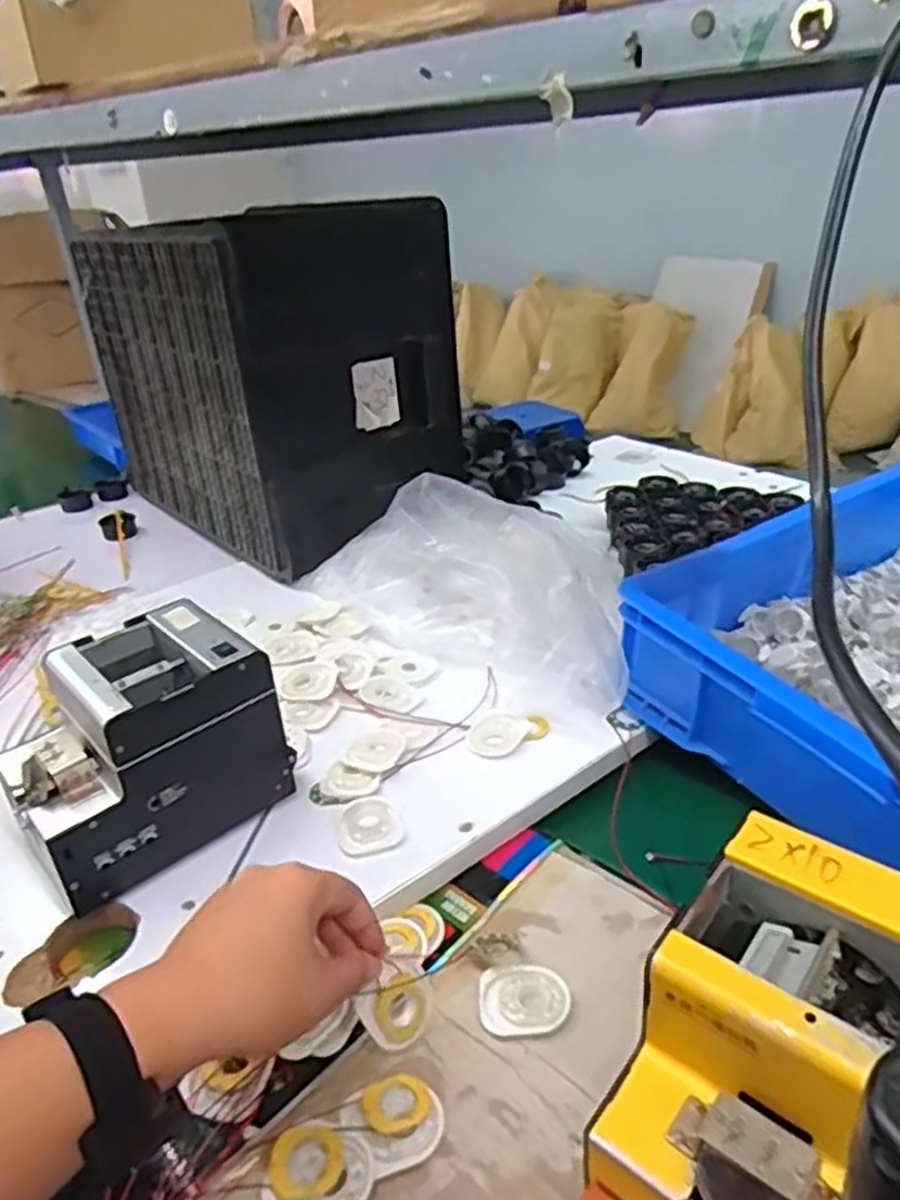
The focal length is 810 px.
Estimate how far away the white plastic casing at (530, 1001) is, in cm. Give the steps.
Opposite edges: (477, 1001), (572, 1001)
Real size ≈ 6.2 cm
Size in pixels = 572 - 477 = 95 px
Distance = focal length * real size / size in pixels = 810 * 6.2 / 95 = 52.9 cm
